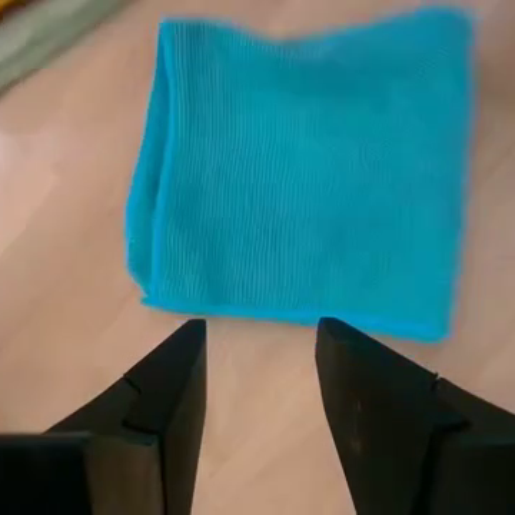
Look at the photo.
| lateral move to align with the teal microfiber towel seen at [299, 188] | right 30 millimetres |
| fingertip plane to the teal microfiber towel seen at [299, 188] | 119 millimetres |
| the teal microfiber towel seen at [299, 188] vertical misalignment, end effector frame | up 14 millimetres |
